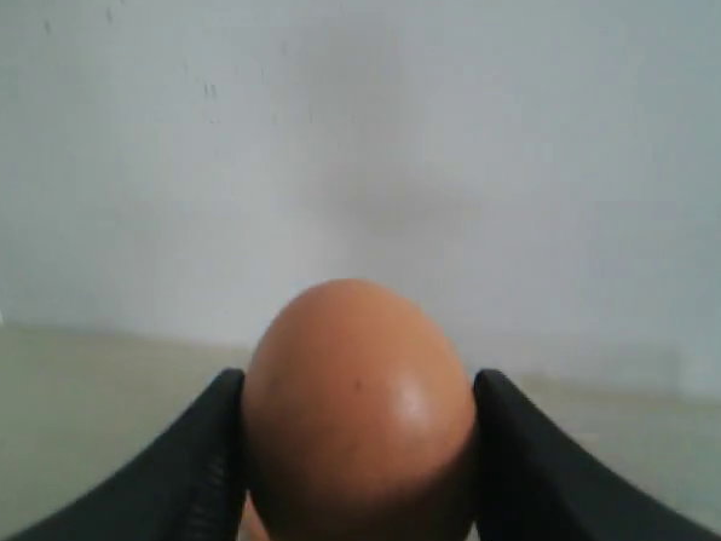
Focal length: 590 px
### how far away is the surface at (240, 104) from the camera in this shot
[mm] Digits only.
546

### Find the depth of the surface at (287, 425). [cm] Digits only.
9.2

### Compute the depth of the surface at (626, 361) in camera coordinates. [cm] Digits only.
49.9

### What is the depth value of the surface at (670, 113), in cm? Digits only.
40.1

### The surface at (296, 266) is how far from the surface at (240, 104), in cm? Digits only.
16.6

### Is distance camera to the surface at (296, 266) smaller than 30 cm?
Nope.

